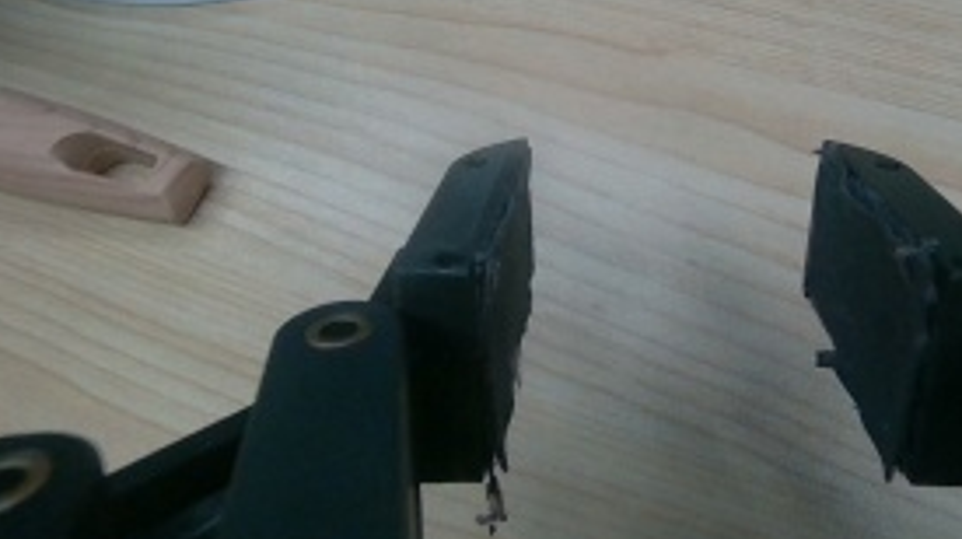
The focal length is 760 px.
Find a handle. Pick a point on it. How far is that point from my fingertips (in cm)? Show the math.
Where the fingertips would meet: pixel (657, 215), depth ≈ 11.2 cm
Handle: pixel (22, 152), depth ≈ 16.3 cm
Ahead = object depth - fingertip depth = 16.3 - 11.2 = 5.1 cm
Right of the fingertips ≈ -13.3 cm
Down from the fingertips ≈ -1.1 cm
Distance = sqrt(ahead^2 + right^2 + down^2) = sqrt(5.1^2 + (-13.3)^2 + (-1.1)^2) = 14.3 cm
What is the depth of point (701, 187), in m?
0.165
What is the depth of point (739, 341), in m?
0.145
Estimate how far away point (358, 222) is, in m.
0.167
